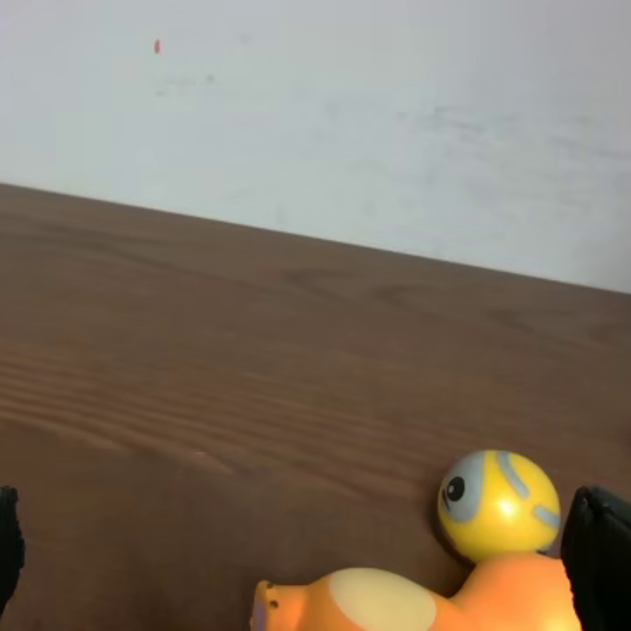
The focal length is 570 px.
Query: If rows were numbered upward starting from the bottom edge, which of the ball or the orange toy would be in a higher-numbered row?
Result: The ball.
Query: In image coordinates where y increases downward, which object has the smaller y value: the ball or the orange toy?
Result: The ball.
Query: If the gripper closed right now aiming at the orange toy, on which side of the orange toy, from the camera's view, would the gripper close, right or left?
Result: Left.
